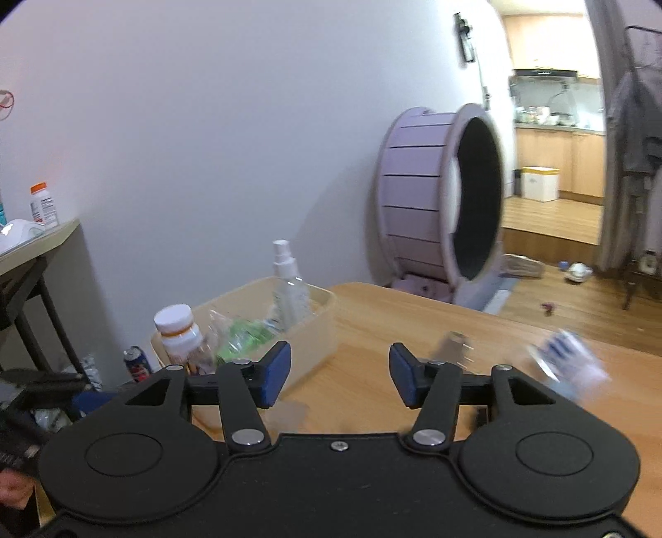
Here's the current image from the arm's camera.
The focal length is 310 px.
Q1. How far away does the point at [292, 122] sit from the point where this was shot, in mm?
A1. 934 mm

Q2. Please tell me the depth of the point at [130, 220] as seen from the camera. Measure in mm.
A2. 665 mm

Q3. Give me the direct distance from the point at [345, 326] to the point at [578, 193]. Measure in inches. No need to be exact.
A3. 130 in

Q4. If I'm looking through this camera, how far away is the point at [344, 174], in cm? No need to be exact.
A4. 115 cm

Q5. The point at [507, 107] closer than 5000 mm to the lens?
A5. yes

